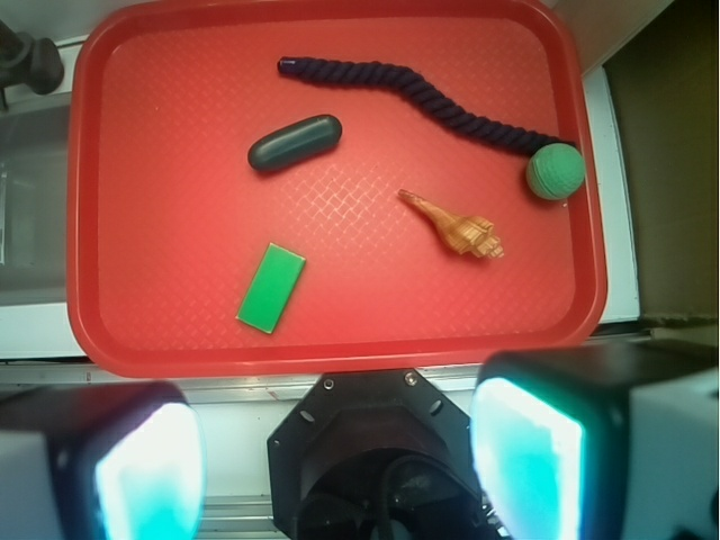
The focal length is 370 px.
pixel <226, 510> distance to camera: 271 millimetres
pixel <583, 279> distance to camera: 280 millimetres
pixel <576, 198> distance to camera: 281 millimetres
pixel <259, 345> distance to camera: 278 millimetres
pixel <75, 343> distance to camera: 279 millimetres
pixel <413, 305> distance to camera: 282 millimetres
